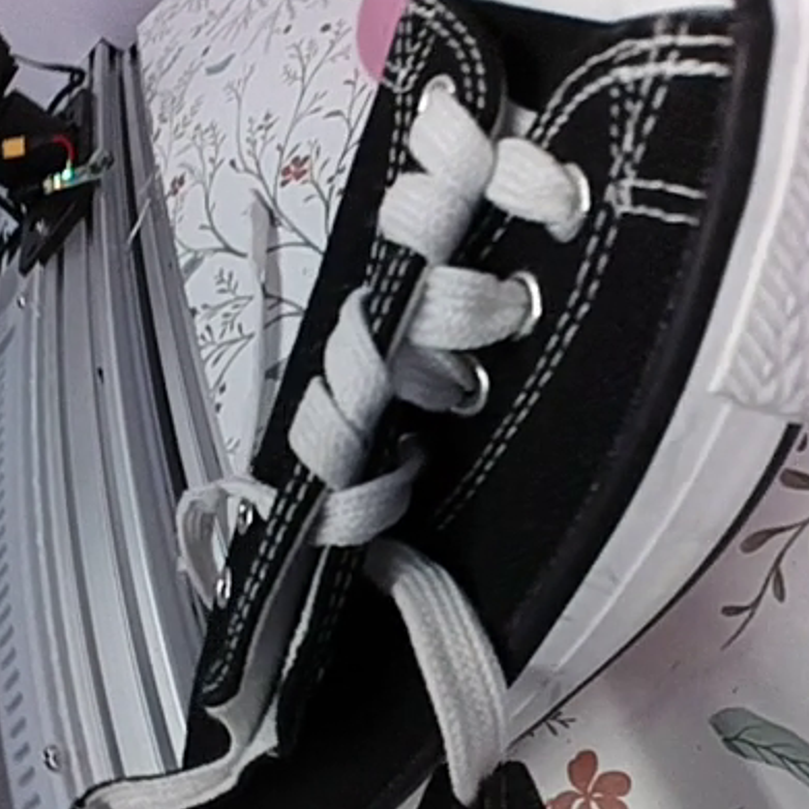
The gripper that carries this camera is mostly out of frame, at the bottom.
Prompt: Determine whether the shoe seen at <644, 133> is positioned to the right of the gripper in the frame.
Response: Yes.

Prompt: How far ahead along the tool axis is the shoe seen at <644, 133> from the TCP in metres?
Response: 0.012

